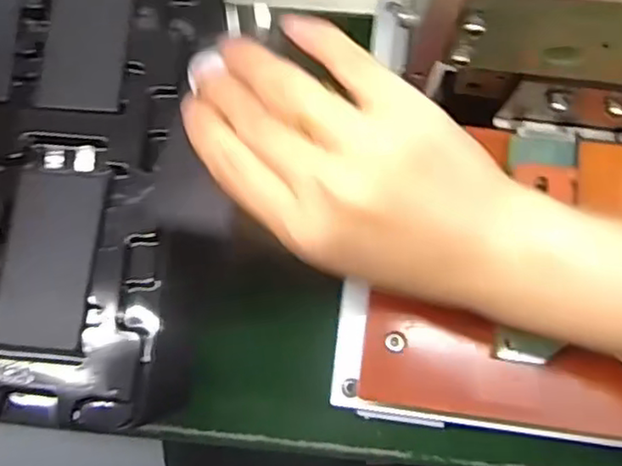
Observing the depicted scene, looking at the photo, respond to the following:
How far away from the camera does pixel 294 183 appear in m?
0.23

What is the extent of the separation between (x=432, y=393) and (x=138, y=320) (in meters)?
0.14

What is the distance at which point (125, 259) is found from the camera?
1.019 feet

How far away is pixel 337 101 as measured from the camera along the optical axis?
224 mm

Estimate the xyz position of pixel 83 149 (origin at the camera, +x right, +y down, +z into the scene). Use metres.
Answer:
(-0.112, -0.041, 0.324)

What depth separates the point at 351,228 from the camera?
22.2 cm

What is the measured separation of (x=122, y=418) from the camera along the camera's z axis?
300 mm

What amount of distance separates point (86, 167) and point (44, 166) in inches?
0.79

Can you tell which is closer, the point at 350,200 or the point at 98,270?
the point at 350,200

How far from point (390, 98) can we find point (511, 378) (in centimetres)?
16.8

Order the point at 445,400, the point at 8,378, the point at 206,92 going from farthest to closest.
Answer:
the point at 445,400
the point at 8,378
the point at 206,92

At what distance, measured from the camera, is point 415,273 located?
0.23 m

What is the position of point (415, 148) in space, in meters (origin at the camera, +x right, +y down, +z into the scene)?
(0.035, -0.029, 0.224)

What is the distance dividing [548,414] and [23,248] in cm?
26.4

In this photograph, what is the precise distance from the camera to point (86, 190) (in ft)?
1.05

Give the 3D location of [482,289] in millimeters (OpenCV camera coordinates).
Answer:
(62, 20, 242)

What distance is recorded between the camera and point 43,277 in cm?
31.0

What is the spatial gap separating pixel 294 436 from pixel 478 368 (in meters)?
0.14

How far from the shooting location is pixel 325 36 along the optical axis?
0.23m

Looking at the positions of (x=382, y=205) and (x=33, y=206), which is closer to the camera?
(x=382, y=205)

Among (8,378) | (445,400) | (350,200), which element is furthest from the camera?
(445,400)

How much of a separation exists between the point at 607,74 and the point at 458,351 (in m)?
0.14
